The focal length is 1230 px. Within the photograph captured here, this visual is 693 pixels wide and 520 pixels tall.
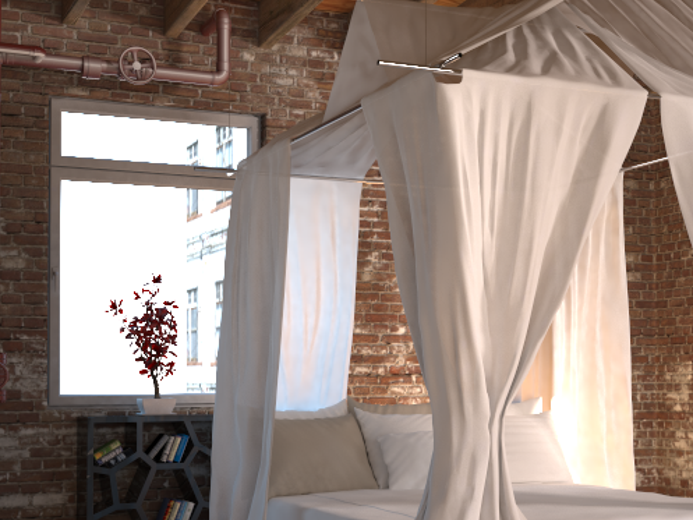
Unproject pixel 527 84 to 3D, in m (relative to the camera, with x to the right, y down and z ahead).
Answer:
(0.63, -0.61, 4.33)

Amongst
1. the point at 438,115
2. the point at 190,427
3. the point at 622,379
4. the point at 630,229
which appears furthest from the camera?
the point at 630,229

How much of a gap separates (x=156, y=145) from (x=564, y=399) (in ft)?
9.42

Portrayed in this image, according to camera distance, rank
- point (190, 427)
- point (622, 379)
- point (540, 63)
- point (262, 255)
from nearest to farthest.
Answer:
point (540, 63)
point (262, 255)
point (622, 379)
point (190, 427)

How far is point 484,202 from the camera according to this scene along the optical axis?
4.26 metres

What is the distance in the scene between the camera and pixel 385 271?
794 centimetres

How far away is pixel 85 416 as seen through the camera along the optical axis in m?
7.03

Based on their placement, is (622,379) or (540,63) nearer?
(540,63)

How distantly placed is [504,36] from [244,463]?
2.33 meters

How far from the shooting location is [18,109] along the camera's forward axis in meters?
7.16

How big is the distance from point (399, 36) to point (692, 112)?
124 centimetres

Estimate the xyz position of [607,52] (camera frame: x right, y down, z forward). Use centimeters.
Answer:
(124, -99, 586)

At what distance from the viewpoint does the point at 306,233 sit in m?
6.39

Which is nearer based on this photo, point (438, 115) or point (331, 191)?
point (438, 115)

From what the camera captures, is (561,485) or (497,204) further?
(561,485)

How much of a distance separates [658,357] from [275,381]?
161 inches

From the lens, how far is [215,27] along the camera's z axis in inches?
293

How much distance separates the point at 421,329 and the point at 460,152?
0.62 m

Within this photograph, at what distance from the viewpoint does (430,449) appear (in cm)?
603

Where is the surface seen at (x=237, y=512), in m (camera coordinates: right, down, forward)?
(-0.51, 1.19, 5.78)

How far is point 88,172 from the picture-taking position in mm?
7353

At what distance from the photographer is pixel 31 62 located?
22.4ft

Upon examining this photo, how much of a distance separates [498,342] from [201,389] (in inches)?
140
